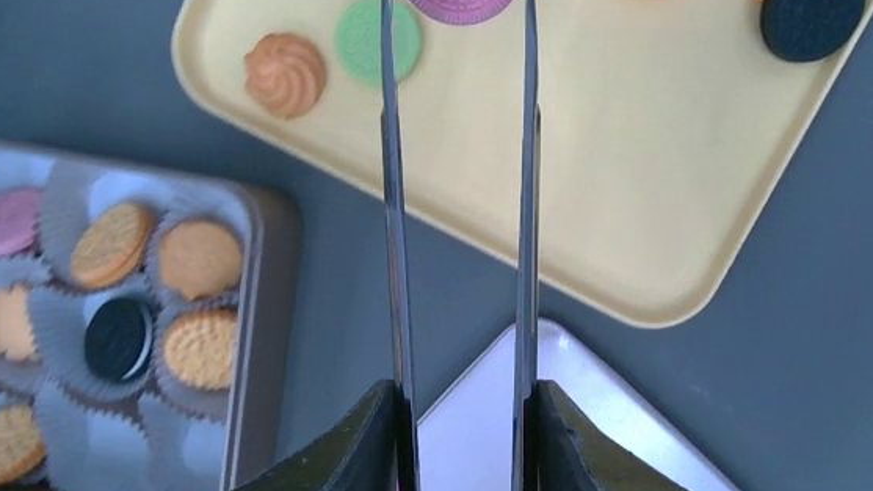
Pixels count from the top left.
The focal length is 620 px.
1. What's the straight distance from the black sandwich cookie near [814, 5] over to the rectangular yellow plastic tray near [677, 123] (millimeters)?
roughly 77 millimeters
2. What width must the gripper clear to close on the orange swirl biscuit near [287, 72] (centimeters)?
roughly 4.0 centimeters
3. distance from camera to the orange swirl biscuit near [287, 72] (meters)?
roughly 0.309 meters
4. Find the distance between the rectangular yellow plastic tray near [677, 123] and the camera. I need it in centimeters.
roughly 31.1 centimeters
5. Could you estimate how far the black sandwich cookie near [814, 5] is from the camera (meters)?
roughly 0.281 meters
